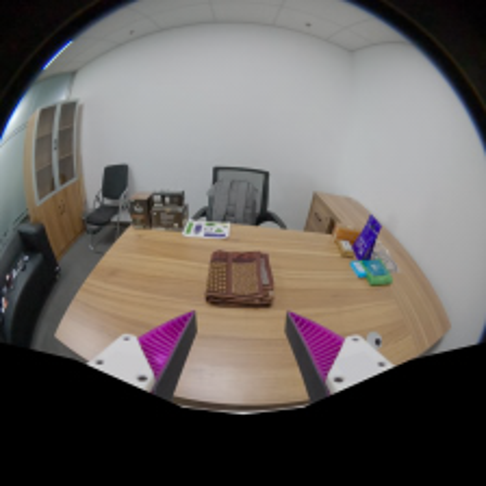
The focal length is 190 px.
Measured across, the brown towel comes to 184mm.
